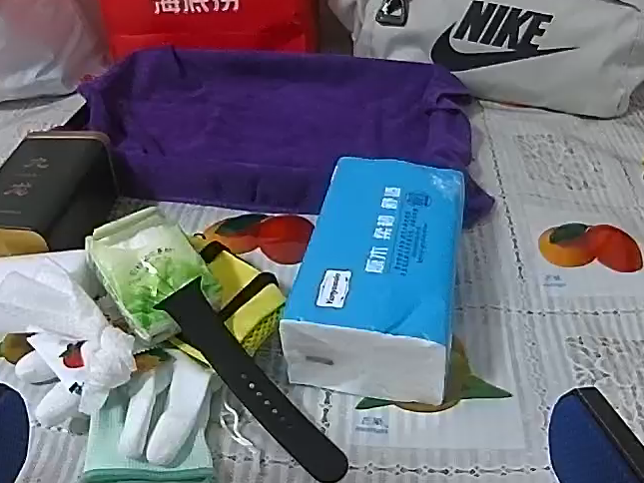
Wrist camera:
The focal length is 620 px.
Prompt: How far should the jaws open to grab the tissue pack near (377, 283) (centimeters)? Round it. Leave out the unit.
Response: 9

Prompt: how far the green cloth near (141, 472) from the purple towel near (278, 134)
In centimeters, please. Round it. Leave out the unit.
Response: 34

